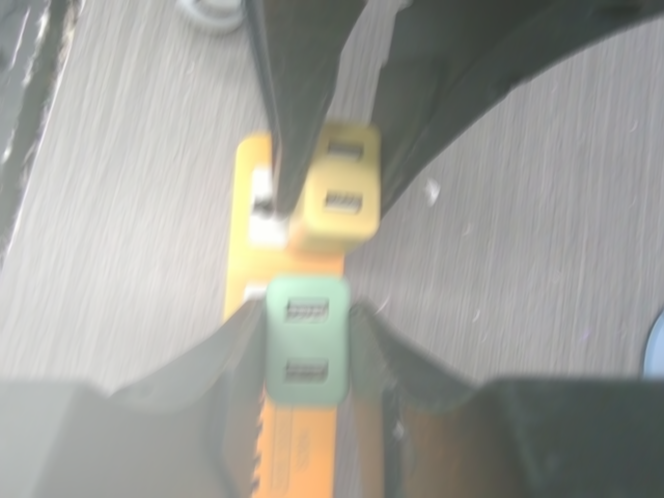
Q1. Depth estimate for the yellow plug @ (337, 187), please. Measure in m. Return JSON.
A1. {"result_m": 0.146}

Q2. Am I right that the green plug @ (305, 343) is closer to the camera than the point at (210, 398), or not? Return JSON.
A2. {"result": false}

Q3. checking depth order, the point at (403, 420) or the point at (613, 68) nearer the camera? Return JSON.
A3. {"result": "point at (403, 420)"}

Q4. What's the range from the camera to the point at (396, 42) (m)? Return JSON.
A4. {"result_m": 0.154}

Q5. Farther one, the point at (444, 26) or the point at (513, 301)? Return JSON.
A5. {"result": "point at (513, 301)"}

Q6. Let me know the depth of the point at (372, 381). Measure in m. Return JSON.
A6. {"result_m": 0.086}

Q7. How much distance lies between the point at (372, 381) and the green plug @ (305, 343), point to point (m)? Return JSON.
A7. {"result_m": 0.049}

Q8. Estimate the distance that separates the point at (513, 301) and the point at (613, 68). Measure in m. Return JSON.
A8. {"result_m": 0.151}

